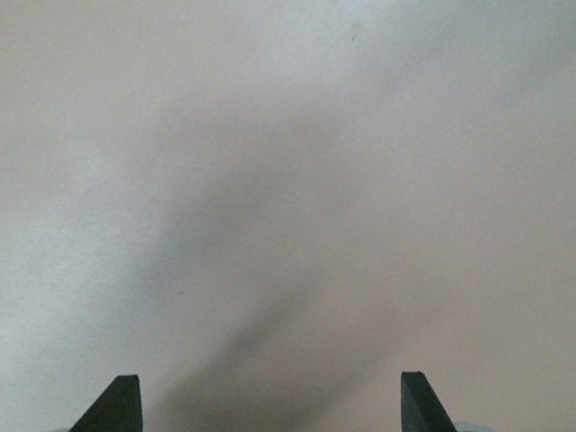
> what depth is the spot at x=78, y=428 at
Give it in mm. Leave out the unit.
117
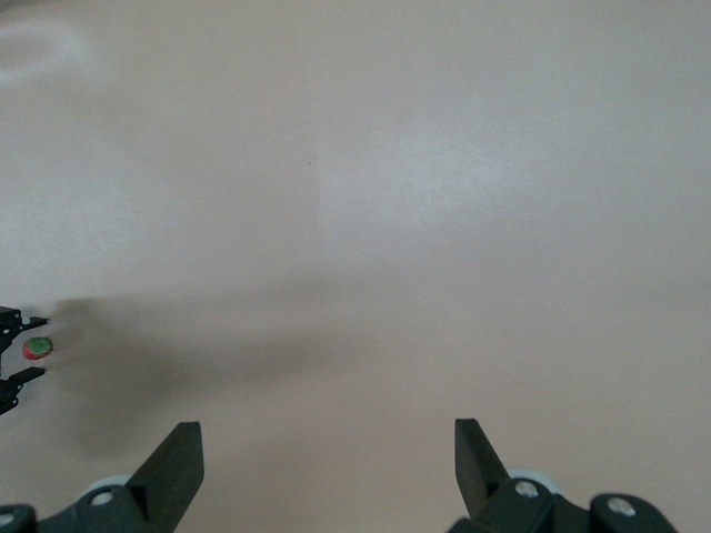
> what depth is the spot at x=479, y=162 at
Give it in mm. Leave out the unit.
575
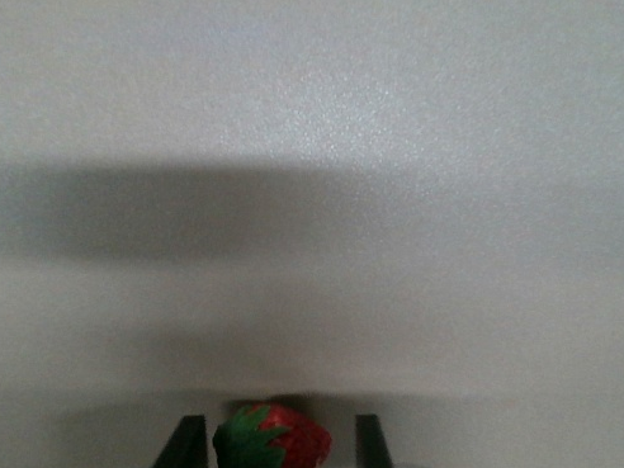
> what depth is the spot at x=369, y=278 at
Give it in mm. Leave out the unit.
162
